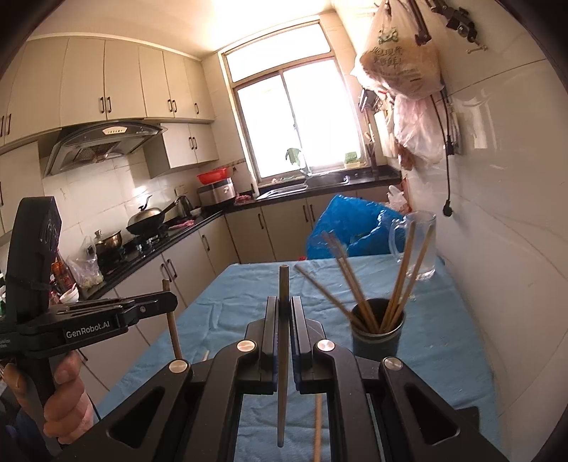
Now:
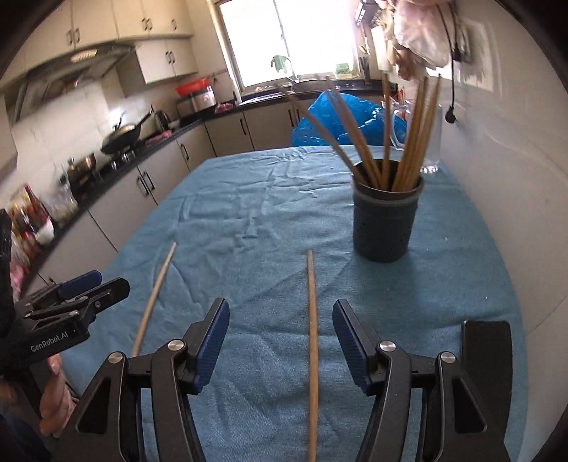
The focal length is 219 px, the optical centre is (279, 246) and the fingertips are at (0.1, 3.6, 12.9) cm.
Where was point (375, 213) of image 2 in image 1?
[366, 347]
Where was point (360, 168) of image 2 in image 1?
[356, 311]
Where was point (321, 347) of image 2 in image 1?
[323, 436]
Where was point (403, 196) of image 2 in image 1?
[388, 335]
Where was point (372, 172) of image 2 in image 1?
[366, 313]
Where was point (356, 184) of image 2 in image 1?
[352, 327]
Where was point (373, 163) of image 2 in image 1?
[367, 304]
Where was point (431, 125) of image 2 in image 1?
[419, 261]
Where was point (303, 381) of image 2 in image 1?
[309, 458]
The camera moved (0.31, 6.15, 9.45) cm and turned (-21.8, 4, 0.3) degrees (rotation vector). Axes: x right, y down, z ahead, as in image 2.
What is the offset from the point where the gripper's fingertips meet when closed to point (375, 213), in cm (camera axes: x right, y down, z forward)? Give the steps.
Match in image 1: (366, 347)
Lens distortion: too large to triangulate
Depth: about 20.1 cm
Right of the camera: about 9.5 cm
Down from the camera: about -3.2 cm
From the fingertips = (right, down, depth) - fingertips = (9.5, -3.2, 20.1) - (0.1, 3.6, 12.9) = (9.4, -6.8, 7.2) cm
If I closed now, would that point be between the fingertips? no
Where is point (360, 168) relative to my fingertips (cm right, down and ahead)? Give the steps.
Match in image 1: (356, 311)
Lens distortion: too large to triangulate
Depth: about 22.6 cm
Right of the camera: about 9.2 cm
Down from the camera: about -8.9 cm
From the fingertips = (right, down, depth) - fingertips = (9.2, -8.9, 22.6) - (0.1, 3.6, 12.9) = (9.1, -12.5, 9.7) cm
If I closed now, would that point be between the fingertips? no
